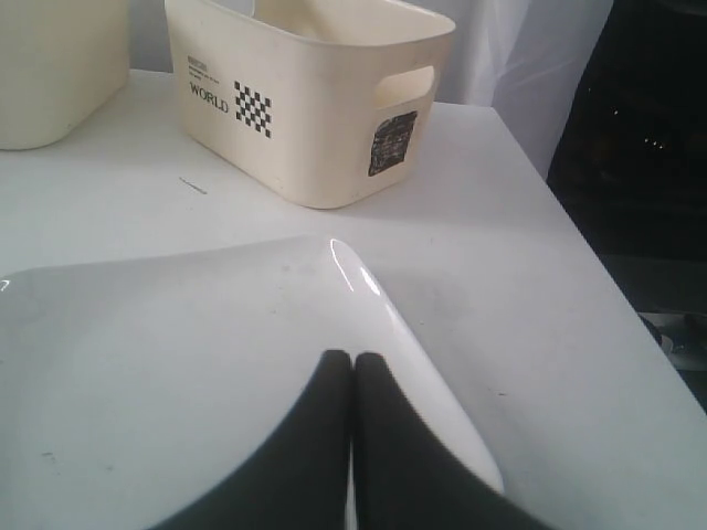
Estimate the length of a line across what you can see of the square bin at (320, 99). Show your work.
True span: about 24.4 cm
Edge pixels: (179, 104), (432, 104)
Span in pixels = 432 - 179 = 253 px
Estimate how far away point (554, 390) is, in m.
0.34
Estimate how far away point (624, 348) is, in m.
0.38
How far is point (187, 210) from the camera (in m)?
0.46
